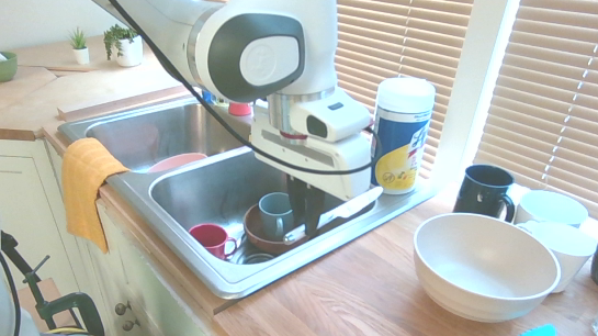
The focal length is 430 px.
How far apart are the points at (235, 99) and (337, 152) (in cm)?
13.4
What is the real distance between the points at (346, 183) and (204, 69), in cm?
20.9
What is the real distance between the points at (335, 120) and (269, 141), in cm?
14.9
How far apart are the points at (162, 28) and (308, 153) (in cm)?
22.6
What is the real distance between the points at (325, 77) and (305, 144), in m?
0.09
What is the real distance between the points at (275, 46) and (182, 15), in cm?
12.4
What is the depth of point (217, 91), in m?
0.47
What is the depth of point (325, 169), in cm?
54.9
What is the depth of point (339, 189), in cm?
54.2
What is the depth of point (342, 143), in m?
0.50
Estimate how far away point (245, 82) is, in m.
0.44
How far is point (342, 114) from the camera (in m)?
0.50
